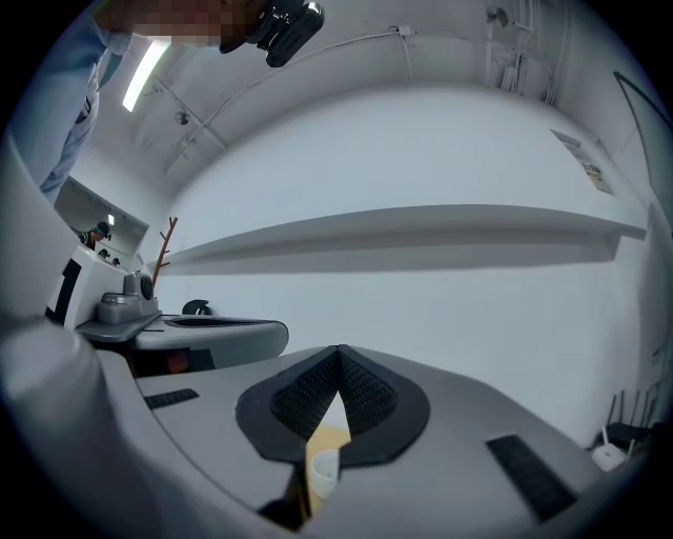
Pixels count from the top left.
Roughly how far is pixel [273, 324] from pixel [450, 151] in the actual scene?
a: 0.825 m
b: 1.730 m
a
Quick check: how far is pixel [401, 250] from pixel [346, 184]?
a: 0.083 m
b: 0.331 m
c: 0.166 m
b
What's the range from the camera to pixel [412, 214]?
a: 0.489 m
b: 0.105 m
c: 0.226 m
a
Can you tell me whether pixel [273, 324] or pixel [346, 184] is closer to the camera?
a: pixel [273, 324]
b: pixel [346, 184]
a
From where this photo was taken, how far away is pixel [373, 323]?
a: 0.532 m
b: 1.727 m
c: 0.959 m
a
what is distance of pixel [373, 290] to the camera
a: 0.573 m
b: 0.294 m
a
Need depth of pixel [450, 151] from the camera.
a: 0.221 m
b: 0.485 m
b
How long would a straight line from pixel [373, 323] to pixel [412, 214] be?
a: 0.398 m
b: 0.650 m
a
